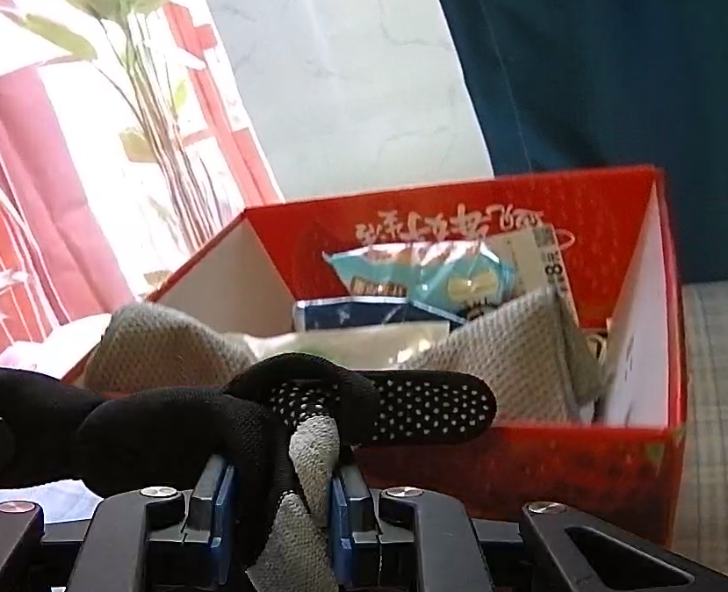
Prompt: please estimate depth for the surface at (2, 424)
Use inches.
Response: 7.4 in

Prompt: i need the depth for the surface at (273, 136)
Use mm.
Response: 2139 mm

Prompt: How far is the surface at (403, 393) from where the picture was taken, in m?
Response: 0.152 m

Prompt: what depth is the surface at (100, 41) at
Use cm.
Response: 81.7 cm

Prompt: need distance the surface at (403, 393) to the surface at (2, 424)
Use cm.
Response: 13.2 cm

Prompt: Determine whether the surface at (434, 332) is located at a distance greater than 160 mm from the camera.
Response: Yes

